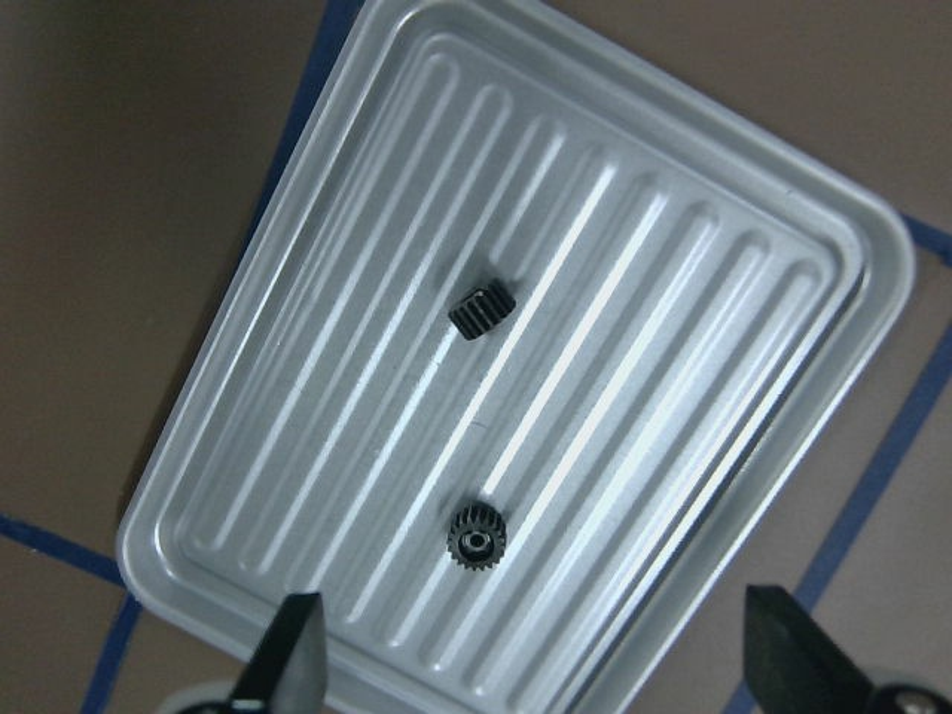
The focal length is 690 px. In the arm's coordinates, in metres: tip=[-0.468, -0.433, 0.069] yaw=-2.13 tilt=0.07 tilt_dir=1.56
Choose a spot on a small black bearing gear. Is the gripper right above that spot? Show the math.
Small black bearing gear: at (478, 528)
Going straight down, the gripper lands at: (526, 479)
Offset right in the picture ≈ -0.018 m
Offset up in the picture ≈ -0.016 m
Picture right, in the arm's axes = (cos(yaw), sin(yaw)) = (cos(-2.13), sin(-2.13)) = (-0.531, -0.848)
Picture up, in the arm's axes = (-sin(yaw), cos(yaw)) = (0.848, -0.531)
Move = offset right × picture right + offset up × picture up = -0.018 × (-0.531, -0.848) + (-0.016) × (0.848, -0.531) = (-0.004, 0.024) m
Target = tip + move = (-0.468, -0.433) + (-0.004, 0.024) = (-0.472, -0.409) m
Length of the move = √((-0.004)² + 0.024²) = 0.024 m
Lined up (within 0.02 m)? 0.024 ≥ 0.02, so no
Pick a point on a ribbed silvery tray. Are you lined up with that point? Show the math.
Ribbed silvery tray: at (708, 283)
Going straight down, the gripper lands at: (526, 479)
Offset right in the picture ≈ 0.061 m
Offset up in the picture ≈ 0.070 m
Picture right, in the arm's axes = (cos(yaw), sin(yaw)) = (cos(-2.13), sin(-2.13)) = (-0.531, -0.848)
Picture up, in the arm's axes = (-sin(yaw), cos(yaw)) = (0.848, -0.531)
Move = offset right × picture right + offset up × picture up = 0.061 × (-0.531, -0.848) + 0.070 × (0.848, -0.531) = (0.027, -0.089) m
Target = tip + move = (-0.468, -0.433) + (0.027, -0.089) = (-0.441, -0.522) m
Length of the move = √(0.027² + (-0.089)²) = 0.093 m
Lined up (within 0.02 m)? 0.093 ≥ 0.02, so no
